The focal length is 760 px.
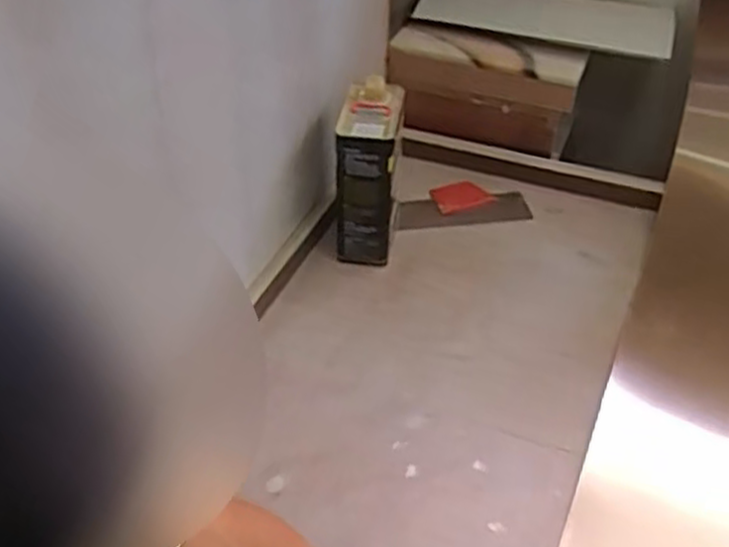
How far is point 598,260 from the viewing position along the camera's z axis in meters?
1.283

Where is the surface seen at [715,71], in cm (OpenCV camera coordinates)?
(60.6, -34.8, 131.2)

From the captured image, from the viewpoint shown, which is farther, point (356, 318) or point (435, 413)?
point (356, 318)

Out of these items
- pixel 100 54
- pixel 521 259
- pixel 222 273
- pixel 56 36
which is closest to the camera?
pixel 56 36

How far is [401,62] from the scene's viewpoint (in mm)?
1492

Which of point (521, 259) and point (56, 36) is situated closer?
point (56, 36)

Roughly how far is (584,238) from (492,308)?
283mm

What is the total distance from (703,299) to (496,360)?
390 mm

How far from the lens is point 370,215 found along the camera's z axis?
1194mm

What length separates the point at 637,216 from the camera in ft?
4.505

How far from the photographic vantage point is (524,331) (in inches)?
44.33

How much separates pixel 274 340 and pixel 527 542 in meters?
0.436

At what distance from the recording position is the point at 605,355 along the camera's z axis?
1118mm

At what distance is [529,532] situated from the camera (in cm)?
88.4

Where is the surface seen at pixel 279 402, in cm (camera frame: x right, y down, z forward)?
(-11.1, 16.9, 100.3)

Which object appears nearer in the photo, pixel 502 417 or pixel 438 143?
pixel 502 417

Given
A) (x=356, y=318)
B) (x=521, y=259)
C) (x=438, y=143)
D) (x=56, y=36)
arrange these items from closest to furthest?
(x=56, y=36)
(x=356, y=318)
(x=521, y=259)
(x=438, y=143)

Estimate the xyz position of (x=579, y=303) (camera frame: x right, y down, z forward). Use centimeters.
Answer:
(33.8, 4.7, 119.7)

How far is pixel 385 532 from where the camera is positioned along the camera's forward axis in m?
0.894

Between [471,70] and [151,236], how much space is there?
2.523ft

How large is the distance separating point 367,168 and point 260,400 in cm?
38.1

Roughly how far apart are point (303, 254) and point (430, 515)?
0.494 metres

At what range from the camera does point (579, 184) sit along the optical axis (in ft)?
4.634
